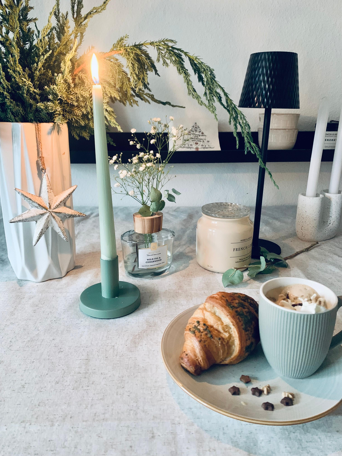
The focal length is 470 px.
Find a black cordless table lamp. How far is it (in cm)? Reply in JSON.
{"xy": [267, 95], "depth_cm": 71.7}
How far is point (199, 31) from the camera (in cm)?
98.7
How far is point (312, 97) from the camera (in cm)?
105.4
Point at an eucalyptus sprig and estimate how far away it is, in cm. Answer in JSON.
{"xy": [260, 266], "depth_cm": 73.0}
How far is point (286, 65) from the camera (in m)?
0.708
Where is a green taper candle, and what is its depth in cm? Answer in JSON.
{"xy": [102, 170], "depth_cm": 58.9}
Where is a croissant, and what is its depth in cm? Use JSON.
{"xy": [220, 331], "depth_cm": 52.7}
